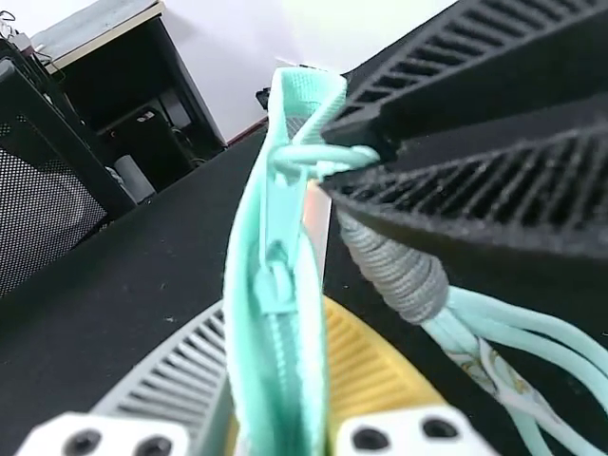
camera depth of the spot at pixel <32, 258>: 62.0cm.
camera depth of the spot at pixel <186, 127>: 165.3cm.
camera depth of the spot at pixel <55, 368>: 35.3cm.
camera depth of the spot at pixel <204, 34>: 157.4cm.
camera depth of the spot at pixel <206, 351>: 9.3cm.
camera depth of the spot at pixel <125, 435>: 7.1cm.
